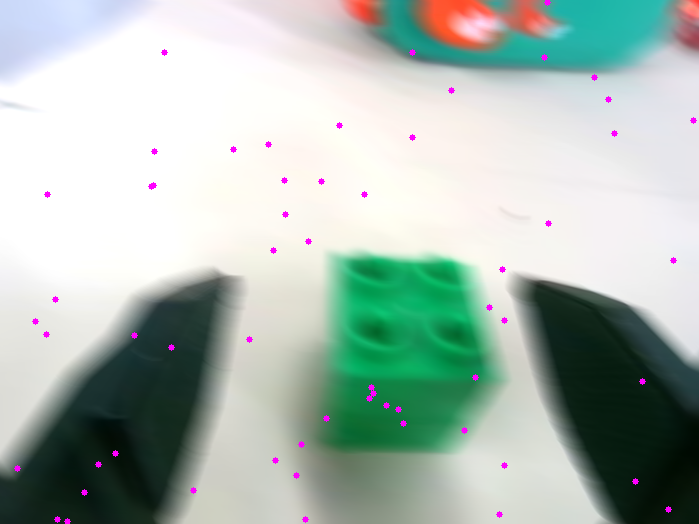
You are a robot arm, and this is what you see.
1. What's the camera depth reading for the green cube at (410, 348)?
about 92 millimetres
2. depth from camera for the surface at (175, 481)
about 68 millimetres
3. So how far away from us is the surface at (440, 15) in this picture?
about 268 millimetres
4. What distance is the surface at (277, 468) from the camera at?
about 104 millimetres
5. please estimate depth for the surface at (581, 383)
about 77 millimetres
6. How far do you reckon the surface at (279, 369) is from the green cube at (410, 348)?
about 43 millimetres
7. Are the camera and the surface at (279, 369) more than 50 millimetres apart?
yep
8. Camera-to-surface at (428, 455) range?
about 109 millimetres
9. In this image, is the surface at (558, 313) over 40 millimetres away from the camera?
yep
